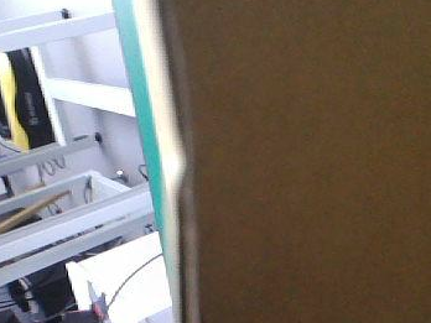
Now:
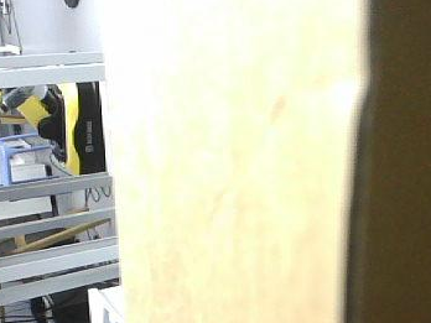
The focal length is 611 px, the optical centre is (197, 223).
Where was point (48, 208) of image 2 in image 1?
[2, 190]
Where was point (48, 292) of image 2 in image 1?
[23, 274]
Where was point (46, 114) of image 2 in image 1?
out of view
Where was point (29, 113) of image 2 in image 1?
out of view
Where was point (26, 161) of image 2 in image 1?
out of view
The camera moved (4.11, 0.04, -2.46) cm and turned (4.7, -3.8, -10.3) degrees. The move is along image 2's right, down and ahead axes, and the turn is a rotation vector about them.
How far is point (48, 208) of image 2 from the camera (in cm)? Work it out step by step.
Same point in image 1: (2, 190)
Lens distortion: small
Corrected for the turn = (2, 190) rotated by (-4.7, 3.8, 10.3) degrees = (50, 210)
Parallax in x = 50 − 48 = 2 px, too small to triangulate
Estimated depth ≈ 493.1 cm
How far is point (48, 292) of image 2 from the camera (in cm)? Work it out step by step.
Same point in image 1: (23, 274)
Lens distortion: small
Corrected for the turn = (23, 274) rotated by (-4.7, 3.8, 10.3) degrees = (54, 295)
Parallax in x = 54 − 48 = 6 px, too small to triangulate
Estimated depth ≈ 328.6 cm
